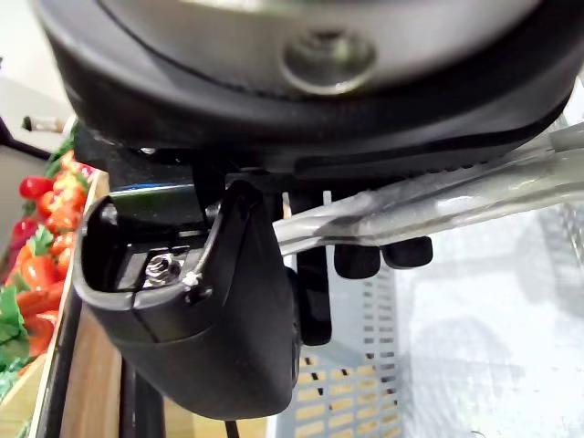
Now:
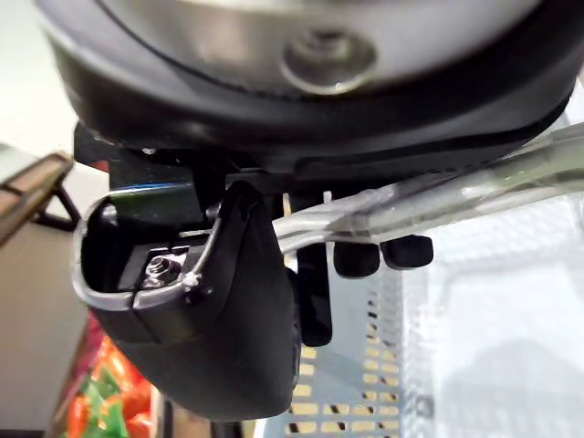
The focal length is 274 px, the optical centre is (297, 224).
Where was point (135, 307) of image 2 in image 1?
on the gripper
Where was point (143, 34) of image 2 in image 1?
on the gripper
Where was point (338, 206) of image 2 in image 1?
moved
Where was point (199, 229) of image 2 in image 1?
moved
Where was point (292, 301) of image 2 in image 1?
on the gripper
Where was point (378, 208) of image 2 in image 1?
moved
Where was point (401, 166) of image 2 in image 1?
on the gripper
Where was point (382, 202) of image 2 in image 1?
moved
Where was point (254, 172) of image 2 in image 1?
on the gripper
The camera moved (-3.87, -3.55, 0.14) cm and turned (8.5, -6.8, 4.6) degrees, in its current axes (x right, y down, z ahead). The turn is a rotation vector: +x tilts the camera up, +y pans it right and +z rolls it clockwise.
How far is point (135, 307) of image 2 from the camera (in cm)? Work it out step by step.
In image 1: it moves with the camera, so can't triangulate
Depth by eye: about 4.6 cm
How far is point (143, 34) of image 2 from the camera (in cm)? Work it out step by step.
In image 1: it moves with the camera, so can't triangulate
Depth by eye: about 4.1 cm
